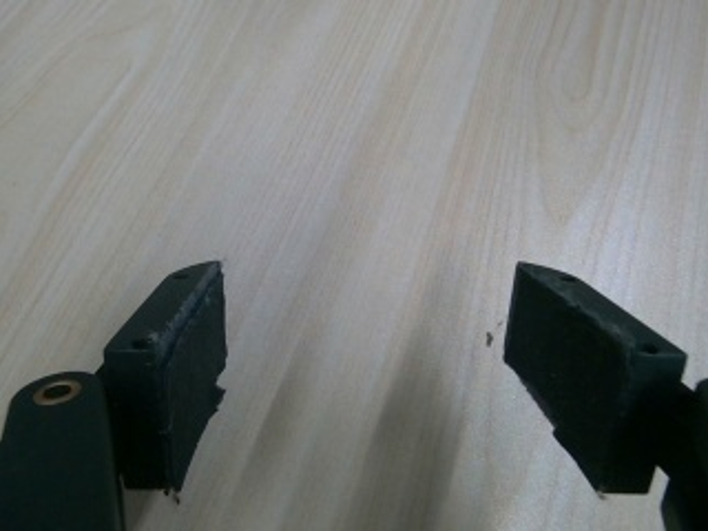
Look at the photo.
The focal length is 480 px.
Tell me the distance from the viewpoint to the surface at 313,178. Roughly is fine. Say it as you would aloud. sixteen centimetres
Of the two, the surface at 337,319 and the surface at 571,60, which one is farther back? the surface at 571,60
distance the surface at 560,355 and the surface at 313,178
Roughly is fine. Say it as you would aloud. ten centimetres
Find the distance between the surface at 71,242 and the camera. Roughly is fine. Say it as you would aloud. fifteen centimetres
